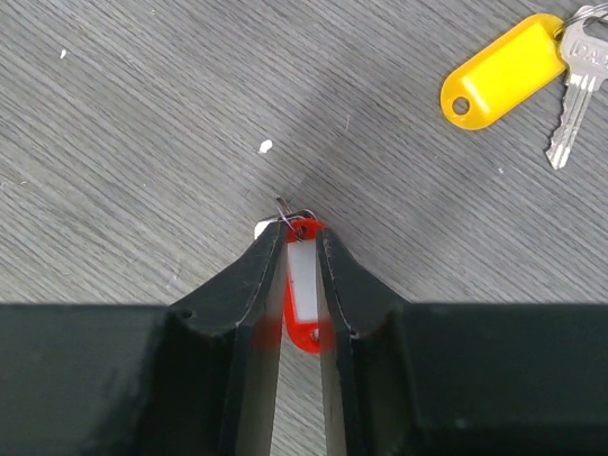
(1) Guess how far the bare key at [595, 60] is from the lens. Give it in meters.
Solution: Maybe 0.142 m.
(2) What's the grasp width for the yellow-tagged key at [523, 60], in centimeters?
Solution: Around 2.1 cm, I'd say.
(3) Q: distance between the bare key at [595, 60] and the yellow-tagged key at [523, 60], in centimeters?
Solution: ~2.3 cm
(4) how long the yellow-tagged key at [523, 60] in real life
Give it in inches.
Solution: Around 1.7 in long.
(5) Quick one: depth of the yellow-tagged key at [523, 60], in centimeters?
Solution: The camera is 14.3 cm from the yellow-tagged key at [523, 60].
